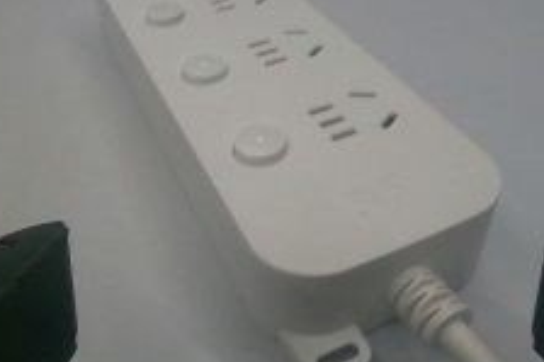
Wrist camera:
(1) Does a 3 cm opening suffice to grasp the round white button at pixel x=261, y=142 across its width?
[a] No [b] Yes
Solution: [b] Yes
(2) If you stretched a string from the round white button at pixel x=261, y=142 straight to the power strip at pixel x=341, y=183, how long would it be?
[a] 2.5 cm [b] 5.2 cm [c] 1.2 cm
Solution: [a] 2.5 cm
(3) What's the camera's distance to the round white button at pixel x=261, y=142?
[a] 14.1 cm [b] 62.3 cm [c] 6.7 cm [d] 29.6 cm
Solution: [a] 14.1 cm
